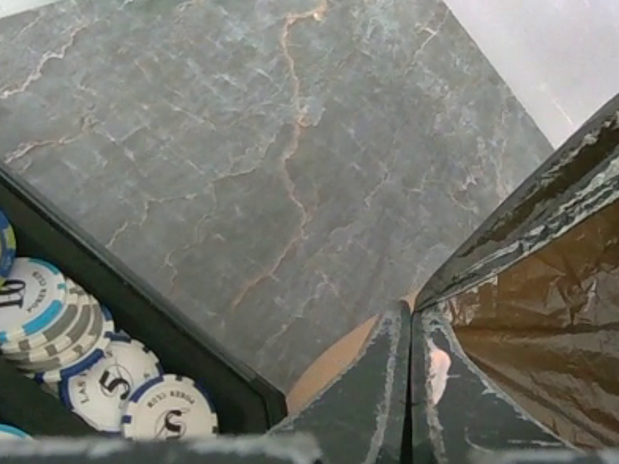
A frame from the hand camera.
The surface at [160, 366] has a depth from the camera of 29.0 centimeters.
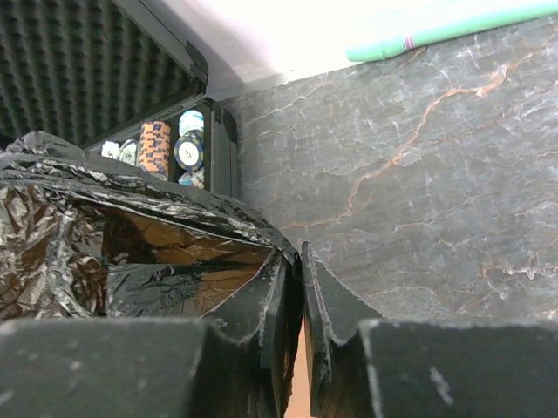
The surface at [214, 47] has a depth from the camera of 46.0 centimeters.
